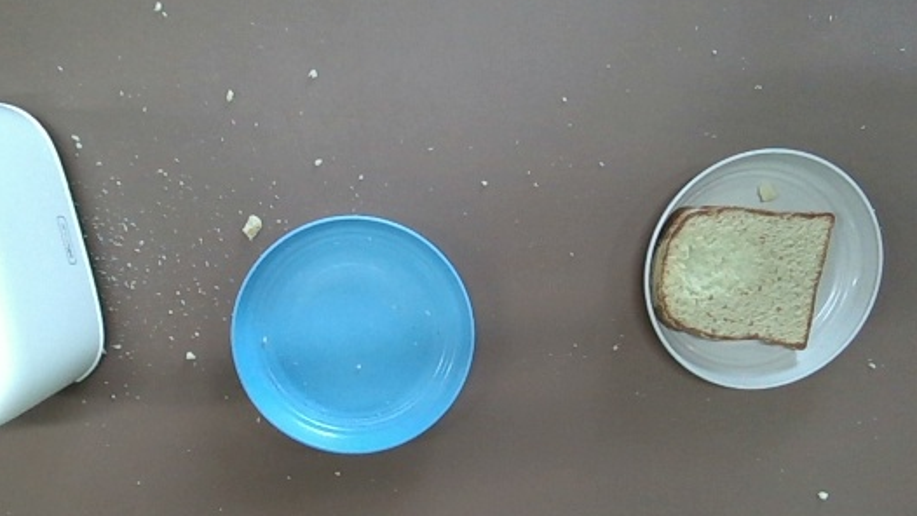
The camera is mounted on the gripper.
Work out how far the bread slice located at (738, 271) is from the camera's viewpoint.
=> Approximately 544 mm.
How wide is the bread slice located at (738, 271), so I know how far to open the claw?
=> Roughly 136 mm.
distance the blue plate located at (351, 314) and the bread slice located at (738, 271)
=> Just about 317 mm.
Give your best guess for how wide the blue plate is.
=> 196 mm wide.
Tell me how far into the scene the blue plate sits, measured from the camera.
=> That's 564 mm.
